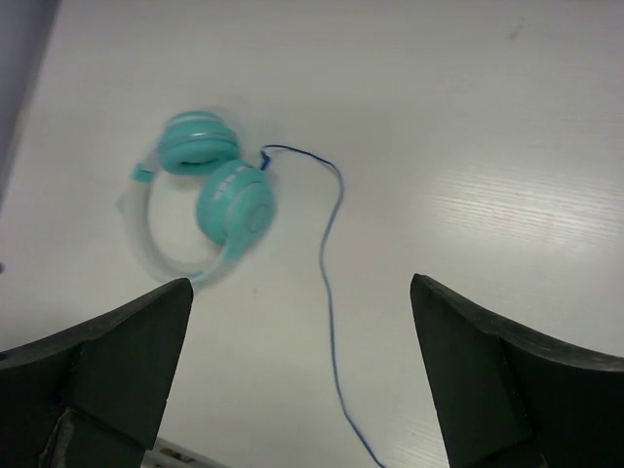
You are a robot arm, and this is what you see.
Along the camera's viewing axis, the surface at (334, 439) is 38.3 centimeters out.
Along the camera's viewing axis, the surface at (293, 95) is 44.9 centimeters out.
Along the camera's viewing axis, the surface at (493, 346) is 8.3 centimeters out.
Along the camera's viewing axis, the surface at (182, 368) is 44.0 centimeters out.
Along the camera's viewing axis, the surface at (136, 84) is 51.6 centimeters out.
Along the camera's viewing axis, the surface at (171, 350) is 12.9 centimeters out.
